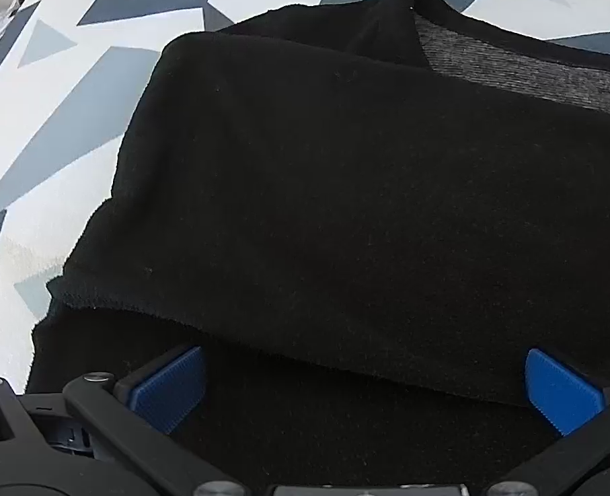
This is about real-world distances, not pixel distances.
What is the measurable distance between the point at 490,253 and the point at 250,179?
0.10 meters

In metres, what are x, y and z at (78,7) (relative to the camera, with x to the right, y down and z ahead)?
(-0.184, -0.185, 0.336)

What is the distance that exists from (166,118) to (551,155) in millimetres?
165

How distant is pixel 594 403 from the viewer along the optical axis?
0.09 m

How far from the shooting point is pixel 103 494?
0.196 ft

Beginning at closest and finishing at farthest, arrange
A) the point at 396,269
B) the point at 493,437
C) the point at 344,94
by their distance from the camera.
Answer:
the point at 493,437 < the point at 396,269 < the point at 344,94

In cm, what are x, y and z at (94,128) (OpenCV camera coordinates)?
(-11.7, -6.4, 25.3)

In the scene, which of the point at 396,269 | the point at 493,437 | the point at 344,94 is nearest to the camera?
the point at 493,437

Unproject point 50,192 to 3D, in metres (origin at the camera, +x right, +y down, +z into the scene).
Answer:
(-0.130, -0.027, 0.231)

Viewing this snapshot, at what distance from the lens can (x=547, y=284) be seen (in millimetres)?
155

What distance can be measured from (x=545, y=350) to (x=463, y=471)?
4.4 centimetres

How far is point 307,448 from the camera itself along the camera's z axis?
0.479ft

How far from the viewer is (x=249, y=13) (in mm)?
291

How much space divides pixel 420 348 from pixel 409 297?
0.059ft

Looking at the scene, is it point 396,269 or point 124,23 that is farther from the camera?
point 124,23

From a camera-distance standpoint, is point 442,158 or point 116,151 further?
point 116,151

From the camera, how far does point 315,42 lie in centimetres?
24.0

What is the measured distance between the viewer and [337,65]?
221 millimetres

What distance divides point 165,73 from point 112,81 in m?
0.07

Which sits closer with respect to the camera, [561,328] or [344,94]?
[561,328]

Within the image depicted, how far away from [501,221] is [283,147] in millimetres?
90

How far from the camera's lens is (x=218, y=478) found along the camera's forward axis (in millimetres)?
67

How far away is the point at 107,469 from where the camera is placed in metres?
0.07
